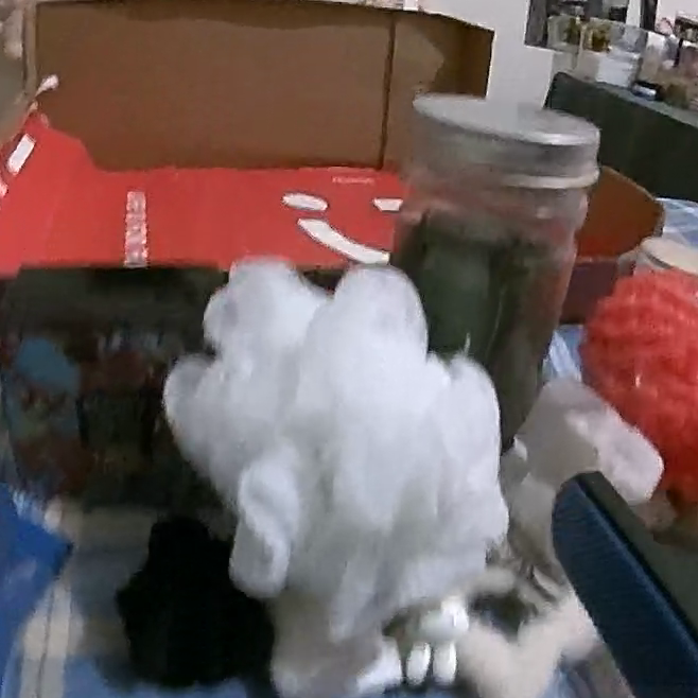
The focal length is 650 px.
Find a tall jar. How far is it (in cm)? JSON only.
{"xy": [501, 176], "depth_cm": 15.9}
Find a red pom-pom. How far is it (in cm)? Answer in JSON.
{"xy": [653, 359], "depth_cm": 18.2}
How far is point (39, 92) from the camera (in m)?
0.429
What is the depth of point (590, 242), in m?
0.363
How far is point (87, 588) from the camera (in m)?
0.166
